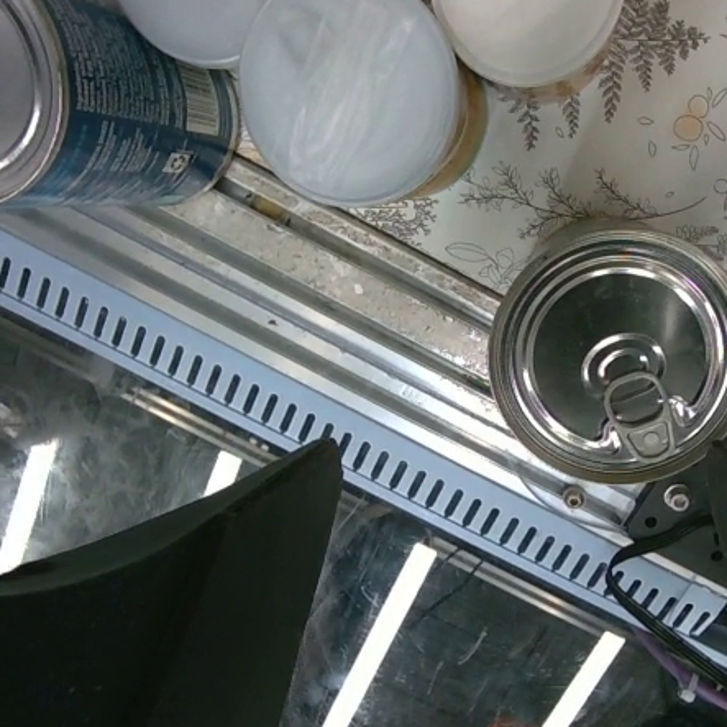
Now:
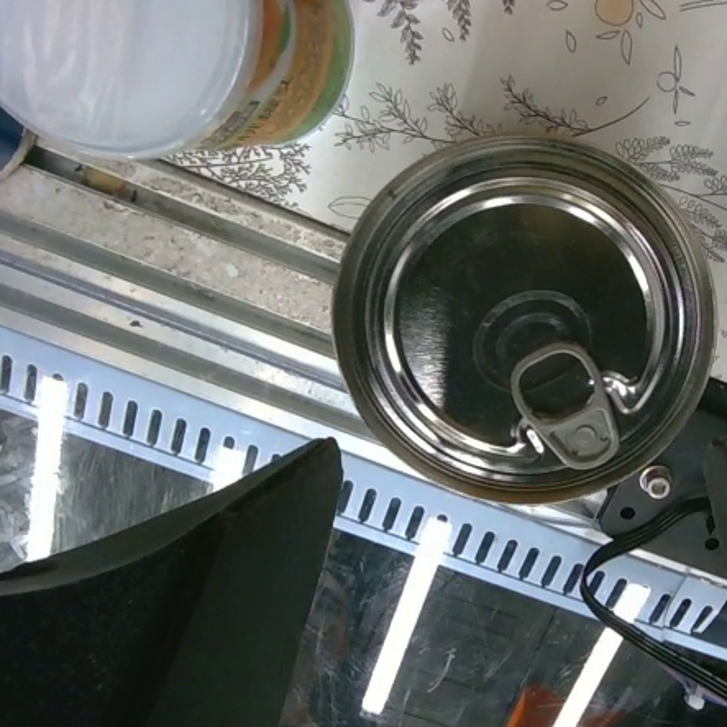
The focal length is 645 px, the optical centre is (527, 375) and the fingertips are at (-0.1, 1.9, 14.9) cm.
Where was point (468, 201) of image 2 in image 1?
[596, 267]
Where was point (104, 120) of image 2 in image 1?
[337, 180]
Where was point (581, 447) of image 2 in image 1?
[647, 447]
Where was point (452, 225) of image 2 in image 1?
[582, 282]
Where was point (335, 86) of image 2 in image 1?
[470, 160]
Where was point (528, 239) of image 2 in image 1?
[632, 298]
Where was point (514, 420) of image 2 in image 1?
[602, 422]
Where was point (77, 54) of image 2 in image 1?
[331, 135]
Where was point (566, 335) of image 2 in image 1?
[648, 367]
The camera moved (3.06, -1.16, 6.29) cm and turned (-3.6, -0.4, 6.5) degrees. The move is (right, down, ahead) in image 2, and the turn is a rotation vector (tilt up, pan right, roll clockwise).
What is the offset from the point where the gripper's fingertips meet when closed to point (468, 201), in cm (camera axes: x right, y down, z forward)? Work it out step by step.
In image 1: (596, 267)
Lens distortion: small
With the camera's turn undone = (596, 267) rotated by (3.6, 0.4, -6.5) degrees = (586, 217)
Shift in x = 586 − 468 = 118 px
Pixels from centre = 586 − 527 = 59 px
Depth = (focal length × move right − pixels from centre × move ahead) / shift = (645 × 3.06 − 59 × 6.29) / 118 = (1973.7 − 371.11) / 118 = 1602.59 / 118 = 13.6 cm
Right of the camera = (x − centre x) × depth / focal length = (468 − 527) × 13.6 / 645 = -1.2 cm
Down from the camera = (y − centre y) × depth / focal length = (201 − 375) × 13.6 / 645 = -3.7 cm
From the fingertips = (right, down, depth) − fingertips = (-1.2, -3.7, 13.6) − (-0.1, 1.9, 14.9) = (-1.1, -5.6, -1.3) cm
Between the fingers? no
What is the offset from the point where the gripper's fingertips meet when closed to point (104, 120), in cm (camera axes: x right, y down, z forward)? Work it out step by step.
In image 1: (337, 180)
Lens distortion: small
With the camera's turn undone = (337, 180) rotated by (3.6, 0.4, -6.5) degrees = (315, 159)
Shift in x = 315 − 104 = 211 px
Pixels from centre = 315 − 527 = -212 px
Depth = (focal length × move right − pixels from centre × move ahead) / shift = (645 × 3.06 − (-212) × 6.29) / 211 = (1973.7 − (-1333.48)) / 211 = 3307.18 / 211 = 15.7 cm
Right of the camera ≈ -10.5 cm
Down from the camera ≈ -6.3 cm
From the fingertips = (right, down, depth) − fingertips = (-10.5, -6.3, 15.7) − (-0.1, 1.9, 14.9) = (-10.4, -8.2, 0.8) cm
Between the fingers? no
